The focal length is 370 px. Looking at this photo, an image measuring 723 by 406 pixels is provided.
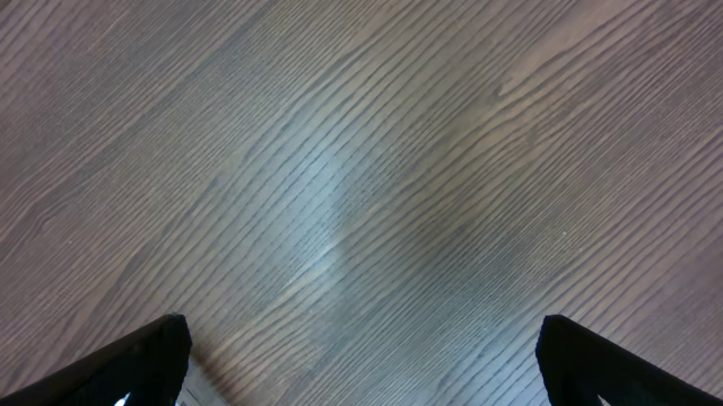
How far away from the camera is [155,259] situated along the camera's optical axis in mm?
349

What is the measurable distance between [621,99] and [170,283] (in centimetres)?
45.7

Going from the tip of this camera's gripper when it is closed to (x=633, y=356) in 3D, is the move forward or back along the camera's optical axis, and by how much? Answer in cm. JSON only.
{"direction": "back", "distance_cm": 2.6}

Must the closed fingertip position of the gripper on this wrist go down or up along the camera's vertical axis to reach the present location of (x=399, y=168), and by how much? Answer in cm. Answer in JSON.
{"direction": "up", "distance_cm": 6.5}

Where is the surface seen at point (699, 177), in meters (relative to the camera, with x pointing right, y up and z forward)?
(0.315, 0.022, 0.335)

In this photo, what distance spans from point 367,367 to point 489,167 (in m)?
0.22

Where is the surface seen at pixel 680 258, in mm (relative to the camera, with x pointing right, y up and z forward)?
(300, -53, 337)

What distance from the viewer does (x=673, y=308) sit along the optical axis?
1.111ft

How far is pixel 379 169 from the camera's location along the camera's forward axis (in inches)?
13.43

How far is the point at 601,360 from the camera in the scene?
0.07 meters

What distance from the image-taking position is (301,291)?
0.35 meters

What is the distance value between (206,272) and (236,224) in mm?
54

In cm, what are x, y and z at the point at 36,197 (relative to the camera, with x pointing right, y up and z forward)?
(-31.0, 0.3, 35.0)

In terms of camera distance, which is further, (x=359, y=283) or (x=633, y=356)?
(x=359, y=283)

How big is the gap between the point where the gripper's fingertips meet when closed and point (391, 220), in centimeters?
25.0

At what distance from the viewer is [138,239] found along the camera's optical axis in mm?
348

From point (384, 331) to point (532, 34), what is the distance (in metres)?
0.31

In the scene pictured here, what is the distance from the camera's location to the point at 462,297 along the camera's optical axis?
343 mm

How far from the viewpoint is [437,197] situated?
0.34 metres

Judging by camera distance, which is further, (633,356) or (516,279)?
(516,279)

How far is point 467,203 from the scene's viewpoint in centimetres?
34.0

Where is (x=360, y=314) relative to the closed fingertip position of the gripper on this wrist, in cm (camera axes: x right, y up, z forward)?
(0.3, -7.1, 25.1)

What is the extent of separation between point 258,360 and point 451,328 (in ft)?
0.61

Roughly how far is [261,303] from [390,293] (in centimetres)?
12.2

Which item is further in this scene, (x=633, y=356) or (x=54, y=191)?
(x=54, y=191)
